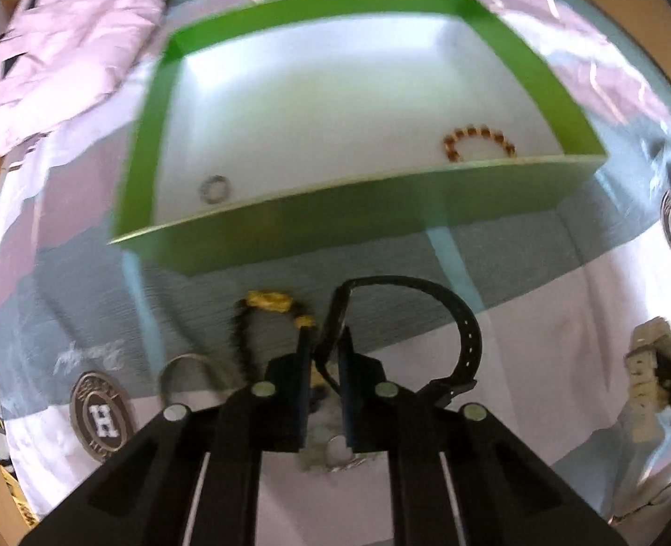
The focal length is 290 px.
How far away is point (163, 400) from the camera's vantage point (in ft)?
0.499

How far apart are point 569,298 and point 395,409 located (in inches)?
6.79

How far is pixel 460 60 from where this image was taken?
8.11 inches

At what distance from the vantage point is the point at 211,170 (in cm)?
18.9

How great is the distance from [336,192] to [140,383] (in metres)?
0.179

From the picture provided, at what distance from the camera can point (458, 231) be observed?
0.555ft

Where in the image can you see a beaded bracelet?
(478,144)

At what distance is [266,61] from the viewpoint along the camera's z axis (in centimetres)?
20.7

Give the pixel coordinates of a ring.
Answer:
(214,189)

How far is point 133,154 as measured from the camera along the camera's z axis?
0.384ft

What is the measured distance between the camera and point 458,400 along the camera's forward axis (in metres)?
0.146

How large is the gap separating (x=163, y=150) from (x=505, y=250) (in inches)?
9.15

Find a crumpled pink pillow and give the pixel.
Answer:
[66, 53]

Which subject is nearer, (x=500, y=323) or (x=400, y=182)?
(x=400, y=182)

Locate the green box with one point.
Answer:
(361,226)

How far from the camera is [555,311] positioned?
0.152m

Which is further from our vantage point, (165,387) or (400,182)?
(165,387)

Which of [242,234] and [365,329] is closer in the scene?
[242,234]

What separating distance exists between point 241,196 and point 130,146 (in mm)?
84

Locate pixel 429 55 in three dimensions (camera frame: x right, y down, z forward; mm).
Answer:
(94, -207, 208)

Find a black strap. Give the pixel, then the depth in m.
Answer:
[470, 338], 0.127 m

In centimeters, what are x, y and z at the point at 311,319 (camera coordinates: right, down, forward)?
(-1.3, 2.6, 16.0)
